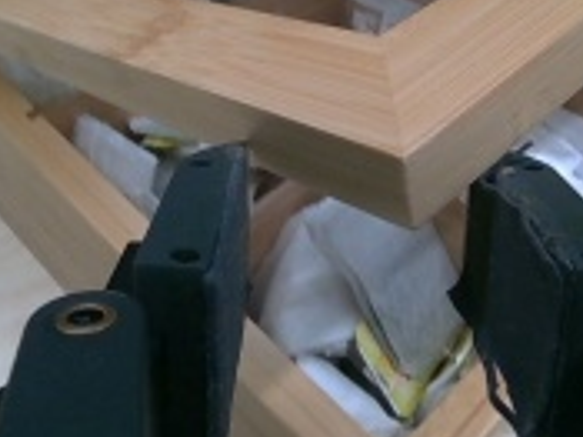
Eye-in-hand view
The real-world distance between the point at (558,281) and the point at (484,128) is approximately 26 mm.
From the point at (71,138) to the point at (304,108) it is 140 mm.
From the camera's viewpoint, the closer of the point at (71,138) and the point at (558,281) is the point at (558,281).
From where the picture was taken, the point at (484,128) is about 92 mm away.
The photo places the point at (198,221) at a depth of 81 mm.
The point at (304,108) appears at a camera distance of 99 mm.
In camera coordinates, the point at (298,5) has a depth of 266 mm.
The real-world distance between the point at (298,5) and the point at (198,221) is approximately 201 mm.
